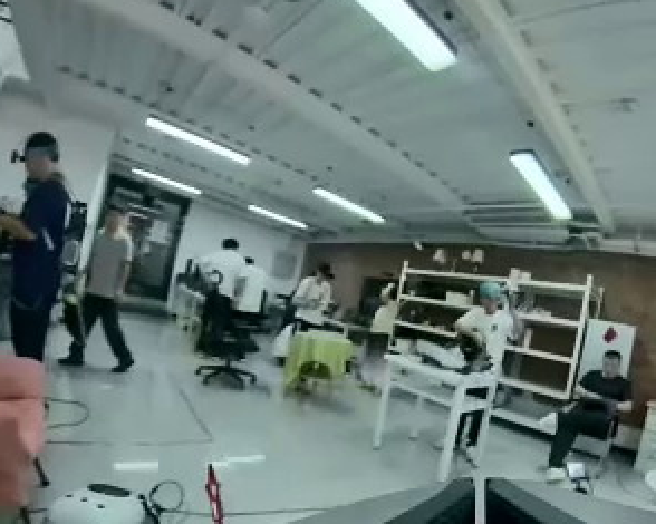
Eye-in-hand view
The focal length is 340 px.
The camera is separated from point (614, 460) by 2.240 m.
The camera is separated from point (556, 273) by 3.737 m.
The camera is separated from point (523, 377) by 3.636 m.
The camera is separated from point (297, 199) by 6.198 m.
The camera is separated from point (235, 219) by 6.429 m.
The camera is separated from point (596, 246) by 3.212 m.
